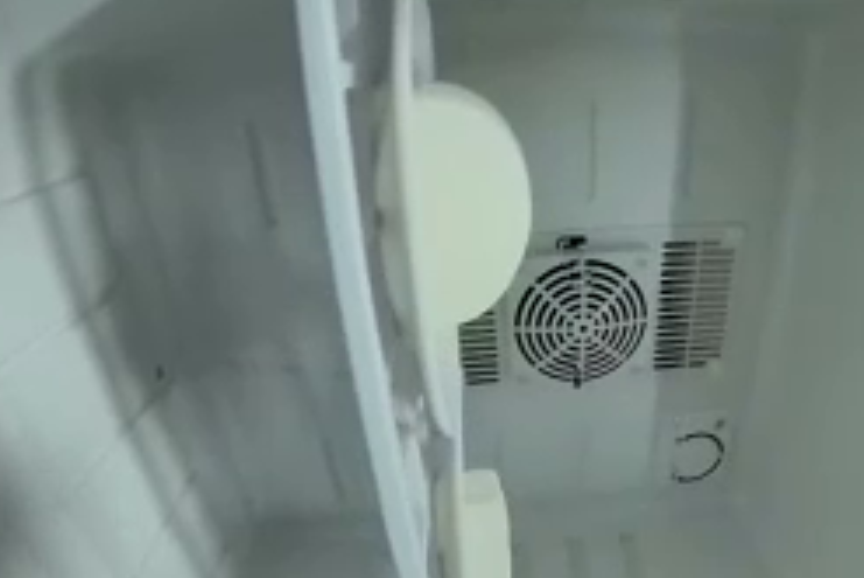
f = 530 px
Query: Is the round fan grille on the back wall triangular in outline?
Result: No, the grille on the back wall has a circular outline.
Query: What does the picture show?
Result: It shows a pale appliance-like interior with a circular vent and slotted openings on the back wall, and a rounded white piece beside a long light-coloured edge in front.
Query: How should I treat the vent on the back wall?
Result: Avoid pressing on its thin slats and keep its openings clear.
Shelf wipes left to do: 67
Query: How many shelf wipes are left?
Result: There are 67 shelf wipes left to do.
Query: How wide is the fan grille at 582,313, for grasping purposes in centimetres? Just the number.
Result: 8.0
